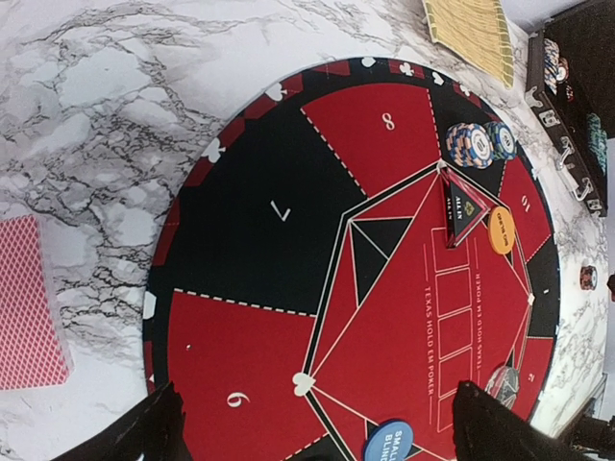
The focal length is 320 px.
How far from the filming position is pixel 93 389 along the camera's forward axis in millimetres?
141

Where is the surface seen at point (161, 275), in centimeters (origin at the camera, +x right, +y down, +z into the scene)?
(-8.3, 2.1, 16.3)

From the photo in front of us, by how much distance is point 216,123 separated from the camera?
0.605ft

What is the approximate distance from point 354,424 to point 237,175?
0.19 meters

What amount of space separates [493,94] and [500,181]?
11.4 centimetres

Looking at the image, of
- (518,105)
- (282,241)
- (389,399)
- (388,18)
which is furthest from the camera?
(518,105)

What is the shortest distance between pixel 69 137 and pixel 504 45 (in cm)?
43.8

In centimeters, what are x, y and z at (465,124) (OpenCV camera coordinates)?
(14.9, -11.1, 28.2)

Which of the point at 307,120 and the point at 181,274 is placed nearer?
the point at 181,274

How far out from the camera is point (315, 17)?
0.22 m

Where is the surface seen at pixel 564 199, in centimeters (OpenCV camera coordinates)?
(38.1, -5.7, 39.0)

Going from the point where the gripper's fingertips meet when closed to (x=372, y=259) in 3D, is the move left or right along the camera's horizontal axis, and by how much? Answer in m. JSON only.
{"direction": "right", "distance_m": 0.039}

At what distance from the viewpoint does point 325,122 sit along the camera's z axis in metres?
0.21

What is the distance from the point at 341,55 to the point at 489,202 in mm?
196

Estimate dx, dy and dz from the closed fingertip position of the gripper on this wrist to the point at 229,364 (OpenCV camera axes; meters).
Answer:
(-0.050, 0.021, 0.082)

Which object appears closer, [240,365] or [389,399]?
[240,365]

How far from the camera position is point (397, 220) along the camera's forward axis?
0.766 feet

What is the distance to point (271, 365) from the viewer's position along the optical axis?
7.31 inches

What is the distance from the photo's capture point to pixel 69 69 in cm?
14.3

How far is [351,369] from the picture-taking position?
0.684 feet

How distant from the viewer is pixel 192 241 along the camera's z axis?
0.17 meters

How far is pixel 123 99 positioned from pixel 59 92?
4.4 centimetres

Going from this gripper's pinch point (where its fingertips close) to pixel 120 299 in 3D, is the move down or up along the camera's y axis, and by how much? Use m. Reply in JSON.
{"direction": "up", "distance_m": 0.019}

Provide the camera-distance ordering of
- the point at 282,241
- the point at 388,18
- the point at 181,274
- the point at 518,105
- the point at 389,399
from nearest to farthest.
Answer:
1. the point at 181,274
2. the point at 282,241
3. the point at 389,399
4. the point at 388,18
5. the point at 518,105

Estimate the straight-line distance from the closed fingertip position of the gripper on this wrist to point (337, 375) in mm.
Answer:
119

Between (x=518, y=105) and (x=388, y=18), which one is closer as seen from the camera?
(x=388, y=18)

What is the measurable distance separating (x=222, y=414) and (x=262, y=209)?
12.7 cm
